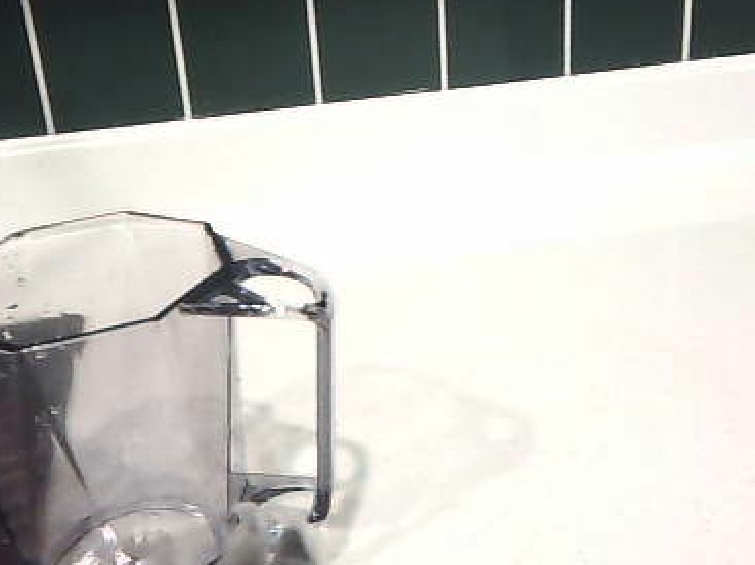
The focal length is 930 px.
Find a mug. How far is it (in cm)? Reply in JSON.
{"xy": [134, 412], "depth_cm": 23.4}
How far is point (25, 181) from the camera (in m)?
0.525
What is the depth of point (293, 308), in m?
0.240
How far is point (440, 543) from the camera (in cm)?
29.0
